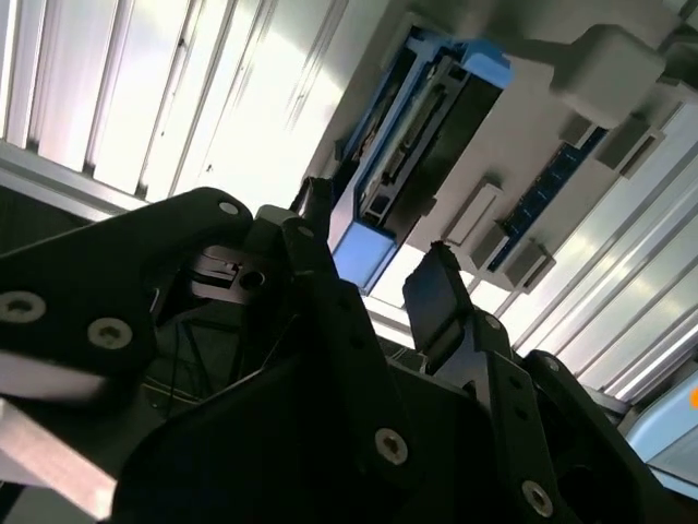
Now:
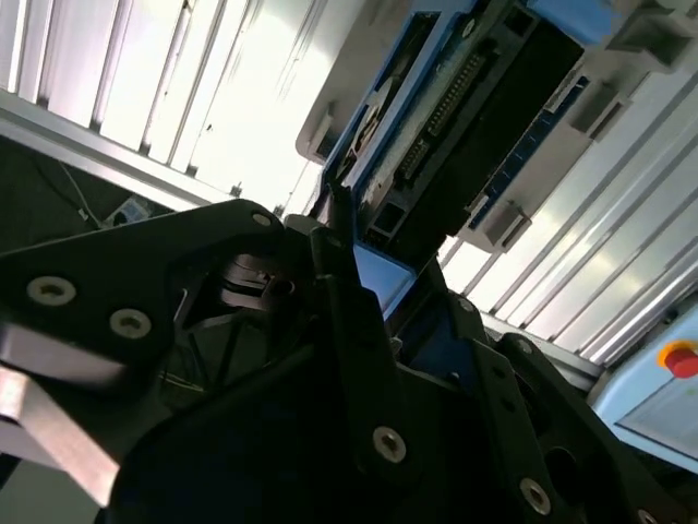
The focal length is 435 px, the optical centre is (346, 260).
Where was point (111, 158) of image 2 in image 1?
[106, 202]
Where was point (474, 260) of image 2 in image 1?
[496, 298]
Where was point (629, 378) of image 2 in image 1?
[659, 418]
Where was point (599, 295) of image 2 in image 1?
[625, 331]
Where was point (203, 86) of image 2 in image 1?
[202, 126]
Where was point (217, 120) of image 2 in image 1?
[217, 160]
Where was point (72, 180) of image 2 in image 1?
hidden
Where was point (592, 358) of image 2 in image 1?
[618, 395]
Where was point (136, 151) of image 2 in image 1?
[132, 194]
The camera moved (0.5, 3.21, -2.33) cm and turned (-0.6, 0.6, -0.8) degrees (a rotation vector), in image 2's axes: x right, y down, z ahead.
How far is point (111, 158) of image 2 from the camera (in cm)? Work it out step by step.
In image 1: (106, 202)
Lens distortion: small
With the camera's turn undone = (106, 202) rotated by (0.6, -0.6, 0.8) degrees = (101, 194)
Shift in y = 194 - 158 = 36 px
Pixels from centre = 194 - 260 = -66 px
Depth = (focal length × move down - pixels from centre × move ahead) / shift = (435 × 3.21 - (-66) × (-2.33)) / 36 = (1396.35 - 153.78) / 36 = 1242.57 / 36 = 34.5 cm
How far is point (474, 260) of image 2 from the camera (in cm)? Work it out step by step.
In image 1: (496, 298)
Lens distortion: small
With the camera's turn undone = (496, 298) rotated by (0.6, -0.6, 0.8) degrees = (490, 295)
Shift in y = 295 - 260 = 35 px
Pixels from centre = 295 - 260 = 35 px
Depth = (focal length × move down - pixels from centre × move ahead) / shift = (435 × 3.21 - 35 × (-2.33)) / 35 = (1396.35 - (-81.55)) / 35 = 1477.9 / 35 = 42.2 cm
